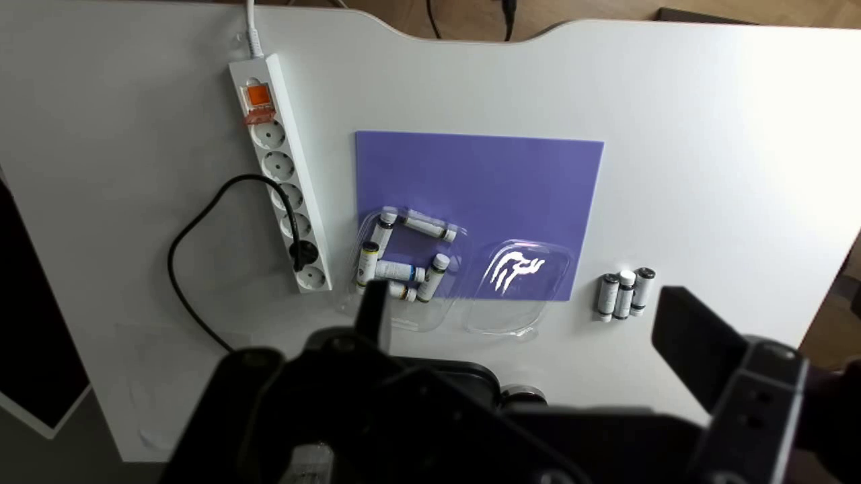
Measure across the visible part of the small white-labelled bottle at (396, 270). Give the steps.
Real size ≈ 7.3 cm
Endpoints: (375, 268), (425, 273)
Size in the image = √((425 − 375)² + (273 − 268)²) = 50 px
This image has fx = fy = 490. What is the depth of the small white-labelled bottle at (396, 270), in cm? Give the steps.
Depth = focal length × real size / size in the image = 490 × 7.3 / 50 = 71.5 cm
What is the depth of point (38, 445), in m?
1.242
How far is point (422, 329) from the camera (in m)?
0.796
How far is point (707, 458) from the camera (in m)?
0.074
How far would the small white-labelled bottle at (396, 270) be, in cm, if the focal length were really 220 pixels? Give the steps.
Depth = focal length × real size / size in the image = 220 × 7.3 / 50 = 32.1 cm
